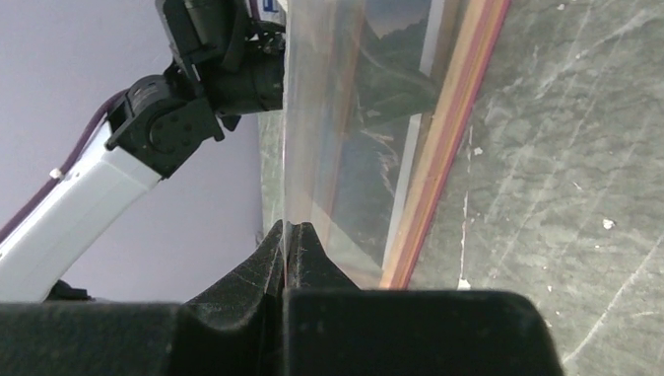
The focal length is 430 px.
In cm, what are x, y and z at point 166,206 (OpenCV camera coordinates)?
(-30.2, 3.4, 76.3)

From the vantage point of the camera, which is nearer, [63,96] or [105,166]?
[105,166]

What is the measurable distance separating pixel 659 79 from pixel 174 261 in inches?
29.99

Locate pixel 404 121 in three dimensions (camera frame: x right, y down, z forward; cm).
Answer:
(6.4, -5.9, 38.5)

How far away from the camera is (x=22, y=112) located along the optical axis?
0.625m

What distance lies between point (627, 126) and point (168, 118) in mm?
317

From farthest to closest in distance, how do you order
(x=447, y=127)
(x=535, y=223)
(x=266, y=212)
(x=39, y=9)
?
1. (x=266, y=212)
2. (x=39, y=9)
3. (x=447, y=127)
4. (x=535, y=223)

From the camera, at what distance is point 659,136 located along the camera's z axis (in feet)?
0.824

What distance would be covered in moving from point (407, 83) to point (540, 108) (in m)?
0.107

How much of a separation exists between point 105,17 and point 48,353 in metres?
0.764

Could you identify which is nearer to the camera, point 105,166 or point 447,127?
point 105,166

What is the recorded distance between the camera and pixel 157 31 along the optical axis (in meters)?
0.696

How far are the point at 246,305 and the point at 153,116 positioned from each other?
11.66 inches

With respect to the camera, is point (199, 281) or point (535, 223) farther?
point (199, 281)

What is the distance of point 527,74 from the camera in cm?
31.6

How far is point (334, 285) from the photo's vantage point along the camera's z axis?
87mm

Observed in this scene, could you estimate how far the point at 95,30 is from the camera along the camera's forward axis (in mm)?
649

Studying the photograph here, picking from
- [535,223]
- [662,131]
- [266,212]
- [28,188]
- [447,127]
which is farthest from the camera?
[266,212]

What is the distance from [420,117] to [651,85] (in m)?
0.167

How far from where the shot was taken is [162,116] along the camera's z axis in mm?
330

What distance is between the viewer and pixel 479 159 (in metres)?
0.365

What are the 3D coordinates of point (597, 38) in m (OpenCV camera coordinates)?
(0.166, -0.093, 0.271)

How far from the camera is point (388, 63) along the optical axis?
0.364 m
